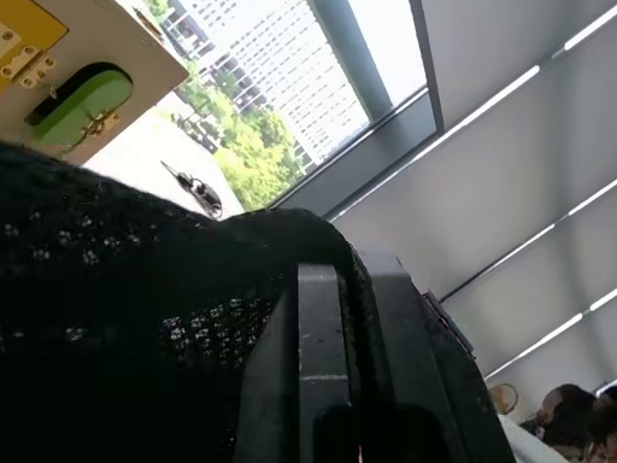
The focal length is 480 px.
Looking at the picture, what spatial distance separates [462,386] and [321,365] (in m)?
0.02

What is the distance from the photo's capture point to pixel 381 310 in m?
0.07

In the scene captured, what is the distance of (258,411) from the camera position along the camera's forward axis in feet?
0.20

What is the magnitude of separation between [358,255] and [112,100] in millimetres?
277

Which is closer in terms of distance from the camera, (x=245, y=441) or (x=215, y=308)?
(x=245, y=441)

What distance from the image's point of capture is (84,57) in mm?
278

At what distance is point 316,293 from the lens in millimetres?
79

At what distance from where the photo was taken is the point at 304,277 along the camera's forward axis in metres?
0.09

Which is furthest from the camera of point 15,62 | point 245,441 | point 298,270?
point 15,62

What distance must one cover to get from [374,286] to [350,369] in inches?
0.66

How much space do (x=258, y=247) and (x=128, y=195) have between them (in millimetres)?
30

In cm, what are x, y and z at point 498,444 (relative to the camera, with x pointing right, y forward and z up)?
(2.4, 6.0, -2.7)

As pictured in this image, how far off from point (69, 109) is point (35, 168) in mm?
238

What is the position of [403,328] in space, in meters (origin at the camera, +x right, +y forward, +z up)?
(0.014, 0.071, -0.014)

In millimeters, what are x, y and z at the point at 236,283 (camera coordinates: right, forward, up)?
(-15, 102, -11)

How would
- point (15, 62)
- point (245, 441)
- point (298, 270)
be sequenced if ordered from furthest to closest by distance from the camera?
point (15, 62) > point (298, 270) > point (245, 441)

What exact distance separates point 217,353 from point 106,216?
0.04 m

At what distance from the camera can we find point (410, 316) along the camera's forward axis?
74mm

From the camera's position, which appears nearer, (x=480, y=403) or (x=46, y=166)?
(x=480, y=403)

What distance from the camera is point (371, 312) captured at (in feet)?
0.24

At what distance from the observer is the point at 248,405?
63 millimetres

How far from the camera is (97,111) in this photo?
0.32 meters

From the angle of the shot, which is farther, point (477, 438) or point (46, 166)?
point (46, 166)
